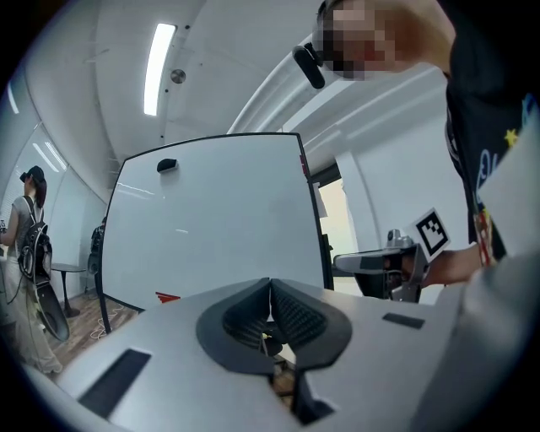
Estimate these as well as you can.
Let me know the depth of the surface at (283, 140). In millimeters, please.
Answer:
~633 mm
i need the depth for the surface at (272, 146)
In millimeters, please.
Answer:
~616 mm
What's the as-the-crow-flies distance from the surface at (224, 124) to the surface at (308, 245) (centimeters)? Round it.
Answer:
~261 cm
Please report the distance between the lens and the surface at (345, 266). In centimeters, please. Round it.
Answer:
~18 cm
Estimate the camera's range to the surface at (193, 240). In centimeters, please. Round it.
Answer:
~47 cm
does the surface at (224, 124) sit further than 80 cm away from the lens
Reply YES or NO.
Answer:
YES
